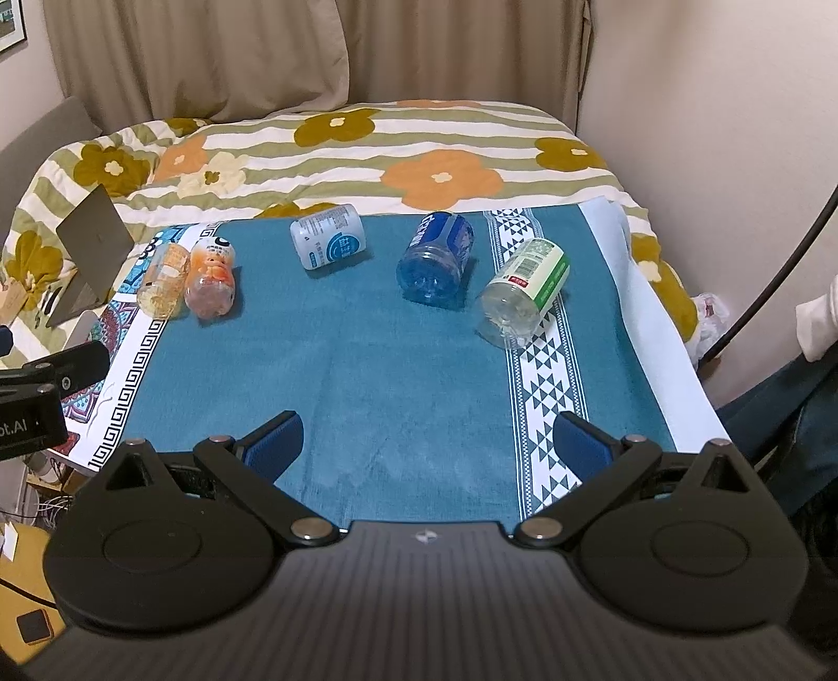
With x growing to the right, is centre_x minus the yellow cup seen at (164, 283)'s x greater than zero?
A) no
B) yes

B

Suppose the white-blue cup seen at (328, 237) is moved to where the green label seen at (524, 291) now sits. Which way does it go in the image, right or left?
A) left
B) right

B

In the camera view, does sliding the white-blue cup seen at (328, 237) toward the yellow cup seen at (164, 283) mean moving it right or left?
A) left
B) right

A

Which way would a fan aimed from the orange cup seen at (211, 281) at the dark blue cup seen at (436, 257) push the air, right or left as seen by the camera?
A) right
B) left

A

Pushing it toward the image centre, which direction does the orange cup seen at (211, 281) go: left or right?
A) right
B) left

A

